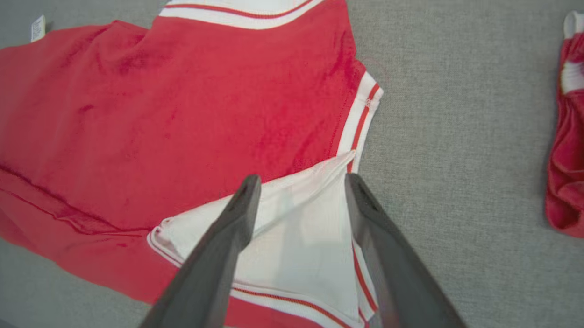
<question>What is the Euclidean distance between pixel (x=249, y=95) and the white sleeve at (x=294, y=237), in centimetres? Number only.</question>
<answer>10.7</answer>
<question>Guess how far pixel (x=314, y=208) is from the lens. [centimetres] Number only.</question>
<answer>15.4</answer>
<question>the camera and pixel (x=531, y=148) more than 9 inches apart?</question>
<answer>No</answer>
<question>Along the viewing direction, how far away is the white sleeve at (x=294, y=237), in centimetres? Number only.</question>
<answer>15.5</answer>
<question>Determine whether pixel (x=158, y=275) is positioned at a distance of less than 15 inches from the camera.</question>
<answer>Yes</answer>
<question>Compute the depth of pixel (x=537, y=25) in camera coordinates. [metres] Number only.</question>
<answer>0.152</answer>
